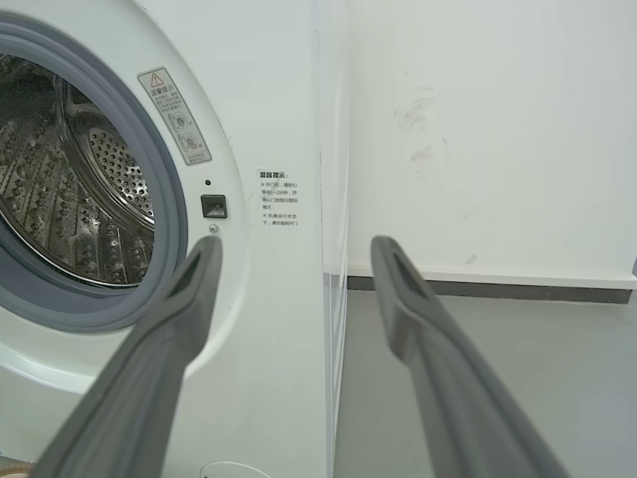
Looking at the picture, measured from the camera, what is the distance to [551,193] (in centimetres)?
88.1

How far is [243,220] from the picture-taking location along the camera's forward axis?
0.338m

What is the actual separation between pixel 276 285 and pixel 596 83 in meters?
0.820

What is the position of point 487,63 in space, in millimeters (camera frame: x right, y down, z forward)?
(349, -362, 790)

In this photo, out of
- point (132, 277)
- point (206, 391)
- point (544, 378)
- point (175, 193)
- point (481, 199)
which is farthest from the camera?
point (481, 199)

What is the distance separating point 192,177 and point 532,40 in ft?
2.518

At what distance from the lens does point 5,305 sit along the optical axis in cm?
44.3

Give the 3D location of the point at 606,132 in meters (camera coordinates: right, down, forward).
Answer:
(0.604, -0.223, 0.816)

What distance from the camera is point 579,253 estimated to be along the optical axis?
931 millimetres

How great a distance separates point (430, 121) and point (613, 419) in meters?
0.663

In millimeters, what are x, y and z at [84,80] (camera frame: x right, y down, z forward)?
(-196, -133, 298)

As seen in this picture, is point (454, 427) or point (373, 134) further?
point (373, 134)

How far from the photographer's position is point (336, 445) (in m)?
0.661

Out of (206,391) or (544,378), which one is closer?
(206,391)

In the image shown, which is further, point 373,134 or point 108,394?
point 373,134

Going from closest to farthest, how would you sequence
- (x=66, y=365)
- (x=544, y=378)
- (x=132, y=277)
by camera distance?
1. (x=66, y=365)
2. (x=132, y=277)
3. (x=544, y=378)

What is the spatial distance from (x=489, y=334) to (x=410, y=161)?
438mm

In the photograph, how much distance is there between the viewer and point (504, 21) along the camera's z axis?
754mm

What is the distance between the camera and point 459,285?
39.55 inches

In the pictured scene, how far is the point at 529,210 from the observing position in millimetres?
902

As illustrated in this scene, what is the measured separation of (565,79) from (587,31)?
0.304 feet

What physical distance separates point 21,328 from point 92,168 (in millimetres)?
380

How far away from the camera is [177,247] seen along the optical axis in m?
0.366
